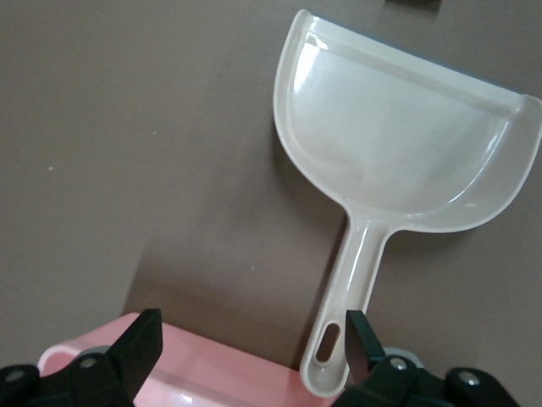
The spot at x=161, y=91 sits 31.4 cm from the camera.
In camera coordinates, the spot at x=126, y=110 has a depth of 31.5 cm.
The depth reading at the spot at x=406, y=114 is 30.6 cm.
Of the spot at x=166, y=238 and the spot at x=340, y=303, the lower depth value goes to the spot at x=340, y=303.
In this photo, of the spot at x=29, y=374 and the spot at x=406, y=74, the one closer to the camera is the spot at x=29, y=374.
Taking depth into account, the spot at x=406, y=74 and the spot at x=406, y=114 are 3.7 cm apart.
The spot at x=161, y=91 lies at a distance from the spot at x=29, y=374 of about 27.1 cm.
